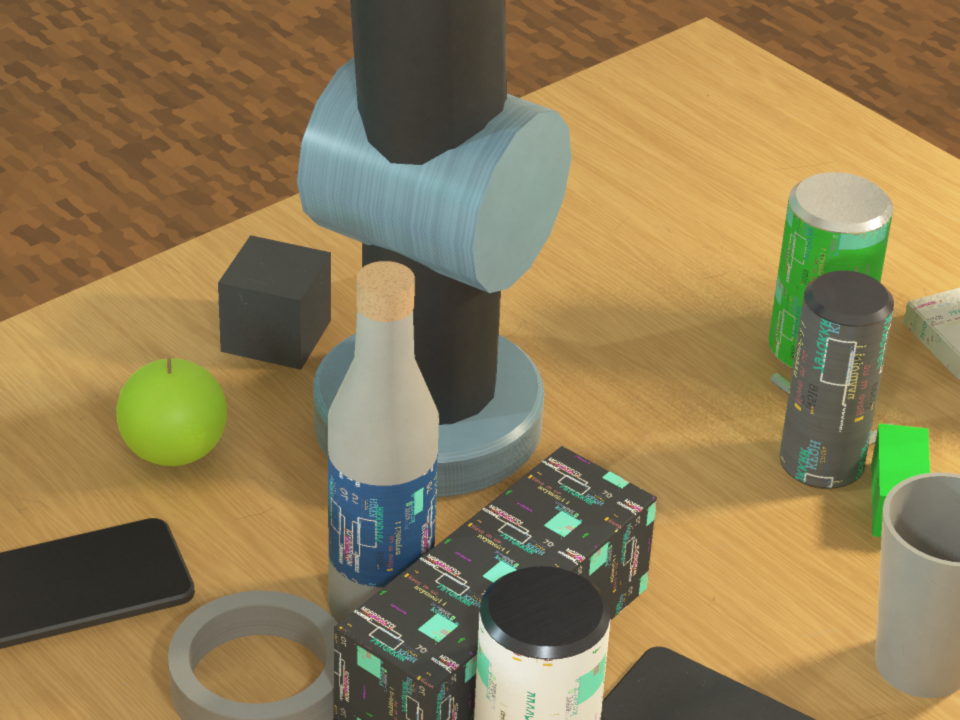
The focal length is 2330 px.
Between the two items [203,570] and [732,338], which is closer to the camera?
[203,570]

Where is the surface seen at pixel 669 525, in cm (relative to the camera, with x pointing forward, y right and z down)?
(140.9, 11.4, 10.0)

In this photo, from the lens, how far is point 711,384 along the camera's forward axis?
4.981 feet

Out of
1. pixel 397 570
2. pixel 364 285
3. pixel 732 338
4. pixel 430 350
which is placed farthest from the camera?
pixel 732 338

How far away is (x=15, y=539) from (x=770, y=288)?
0.548m

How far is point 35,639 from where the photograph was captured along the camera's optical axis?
4.298 ft

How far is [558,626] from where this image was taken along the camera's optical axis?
116.4 centimetres

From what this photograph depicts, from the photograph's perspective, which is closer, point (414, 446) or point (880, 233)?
point (414, 446)

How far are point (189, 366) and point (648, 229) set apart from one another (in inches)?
15.42

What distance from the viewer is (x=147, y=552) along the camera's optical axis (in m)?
1.361

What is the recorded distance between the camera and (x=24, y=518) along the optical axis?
139.2cm

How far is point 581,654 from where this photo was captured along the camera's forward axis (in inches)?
45.56

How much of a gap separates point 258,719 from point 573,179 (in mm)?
593

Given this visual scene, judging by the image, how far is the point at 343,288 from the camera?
1.586m

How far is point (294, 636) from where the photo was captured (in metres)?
1.318

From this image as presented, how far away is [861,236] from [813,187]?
50mm

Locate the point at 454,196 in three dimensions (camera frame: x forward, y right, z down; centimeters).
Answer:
(128.9, -1.4, -9.0)
